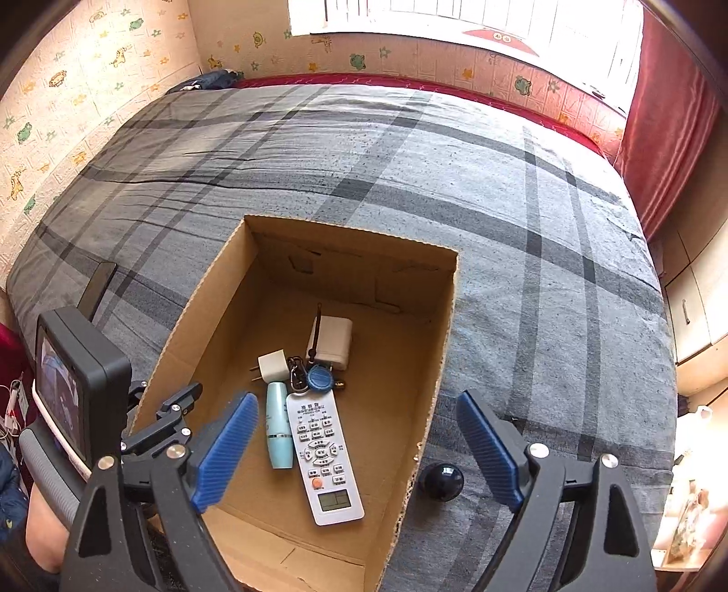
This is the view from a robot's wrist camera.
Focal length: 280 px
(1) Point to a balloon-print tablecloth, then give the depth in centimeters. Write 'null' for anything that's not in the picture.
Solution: null
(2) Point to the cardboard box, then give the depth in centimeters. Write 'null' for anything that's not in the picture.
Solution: (444, 337), 20 centimetres
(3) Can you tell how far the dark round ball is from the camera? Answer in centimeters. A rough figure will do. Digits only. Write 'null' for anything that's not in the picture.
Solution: 21
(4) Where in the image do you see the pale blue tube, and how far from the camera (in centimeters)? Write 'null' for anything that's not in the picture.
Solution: (278, 431), 24 centimetres
